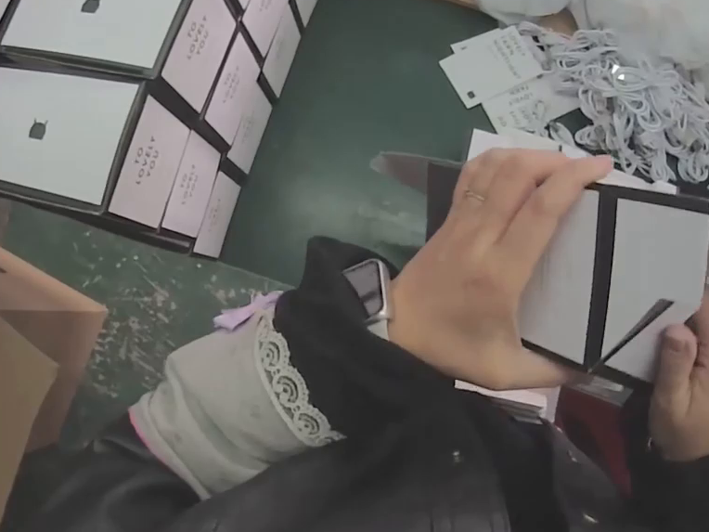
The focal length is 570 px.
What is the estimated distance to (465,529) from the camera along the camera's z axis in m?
0.212

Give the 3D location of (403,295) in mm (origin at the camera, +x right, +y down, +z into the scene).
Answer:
(24, 15, 283)

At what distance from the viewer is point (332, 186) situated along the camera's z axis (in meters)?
0.588

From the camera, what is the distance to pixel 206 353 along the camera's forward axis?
12.26 inches

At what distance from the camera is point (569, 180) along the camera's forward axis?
0.231 metres

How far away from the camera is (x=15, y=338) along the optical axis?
79.7 cm

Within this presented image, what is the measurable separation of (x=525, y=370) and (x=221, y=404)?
154mm

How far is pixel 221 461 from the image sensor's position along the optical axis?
27.8 centimetres

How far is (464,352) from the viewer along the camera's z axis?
0.268m

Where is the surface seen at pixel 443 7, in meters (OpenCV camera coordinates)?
(0.105, -0.291, 0.595)

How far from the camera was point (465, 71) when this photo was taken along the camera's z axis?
58.7 cm

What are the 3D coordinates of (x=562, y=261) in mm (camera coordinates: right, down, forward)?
(93, -3, 246)

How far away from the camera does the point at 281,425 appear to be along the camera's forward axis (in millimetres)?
273
